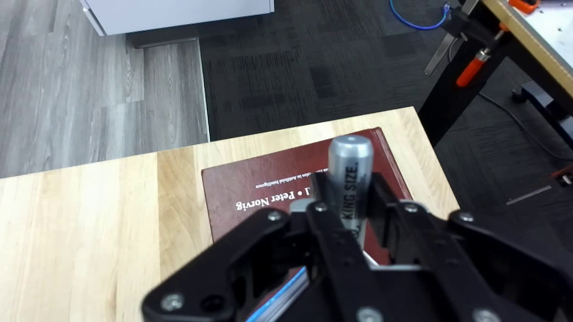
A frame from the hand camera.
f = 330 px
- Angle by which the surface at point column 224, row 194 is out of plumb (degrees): 89°
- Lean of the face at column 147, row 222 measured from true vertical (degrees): 90°
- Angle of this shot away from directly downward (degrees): 26°
